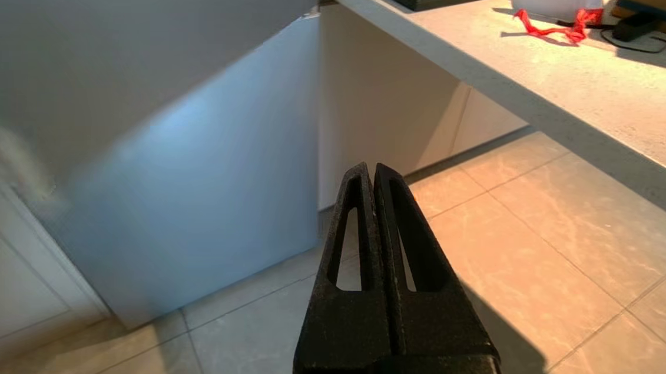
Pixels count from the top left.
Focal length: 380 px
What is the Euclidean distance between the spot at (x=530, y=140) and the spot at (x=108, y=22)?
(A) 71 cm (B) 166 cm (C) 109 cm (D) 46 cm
B
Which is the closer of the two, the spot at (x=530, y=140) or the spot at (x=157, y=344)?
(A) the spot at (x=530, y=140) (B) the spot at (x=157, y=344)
B
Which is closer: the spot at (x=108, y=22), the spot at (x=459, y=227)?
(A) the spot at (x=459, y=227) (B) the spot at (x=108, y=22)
B
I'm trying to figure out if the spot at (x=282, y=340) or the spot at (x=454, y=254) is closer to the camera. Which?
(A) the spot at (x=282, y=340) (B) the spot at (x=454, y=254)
A
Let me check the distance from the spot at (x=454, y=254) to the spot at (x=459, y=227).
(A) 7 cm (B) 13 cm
B
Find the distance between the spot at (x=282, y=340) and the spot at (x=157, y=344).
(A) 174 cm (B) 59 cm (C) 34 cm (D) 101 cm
C
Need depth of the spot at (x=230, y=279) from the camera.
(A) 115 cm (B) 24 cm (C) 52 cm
A
